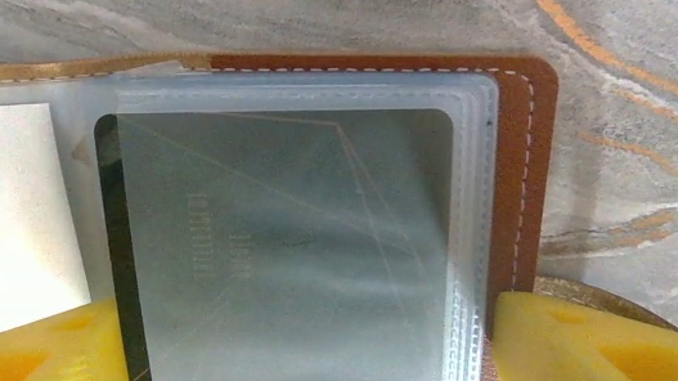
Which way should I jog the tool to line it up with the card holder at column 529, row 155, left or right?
Right, no doubt.
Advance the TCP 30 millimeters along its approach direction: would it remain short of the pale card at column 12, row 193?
no
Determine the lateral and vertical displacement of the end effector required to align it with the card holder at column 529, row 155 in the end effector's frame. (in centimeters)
It's 3.6 centimeters to the right and 3.1 centimeters up in the gripper's frame.
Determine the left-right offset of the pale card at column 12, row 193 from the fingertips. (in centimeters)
Probably 5.9 centimeters to the left.
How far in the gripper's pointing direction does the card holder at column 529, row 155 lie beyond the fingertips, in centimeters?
Close to 0.7 centimeters.
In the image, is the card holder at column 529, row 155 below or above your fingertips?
In the image, the card holder at column 529, row 155 is above the fingertips.
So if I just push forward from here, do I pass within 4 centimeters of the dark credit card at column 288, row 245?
yes
